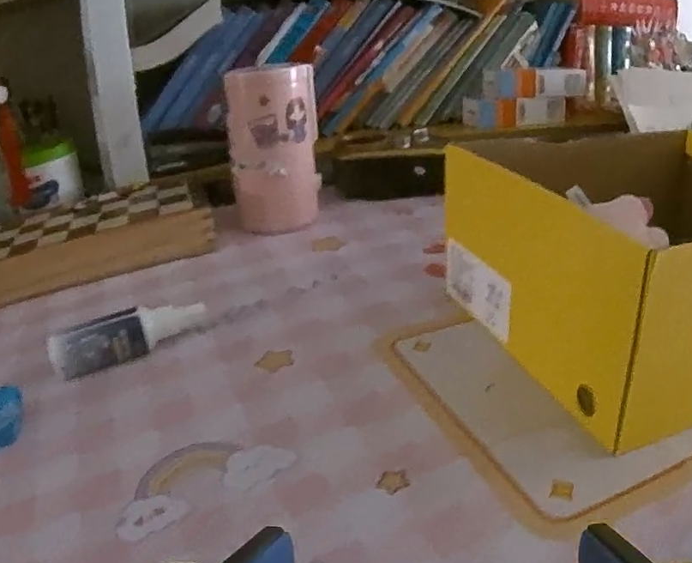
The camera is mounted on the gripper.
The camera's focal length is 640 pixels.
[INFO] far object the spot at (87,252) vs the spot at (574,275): the spot at (87,252)
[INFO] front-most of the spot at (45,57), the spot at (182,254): the spot at (182,254)
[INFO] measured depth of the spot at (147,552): 27.5 centimeters
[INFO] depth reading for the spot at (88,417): 37.9 centimeters
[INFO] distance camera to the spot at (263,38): 76.5 centimeters
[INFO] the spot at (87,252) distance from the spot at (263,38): 36.4 centimeters
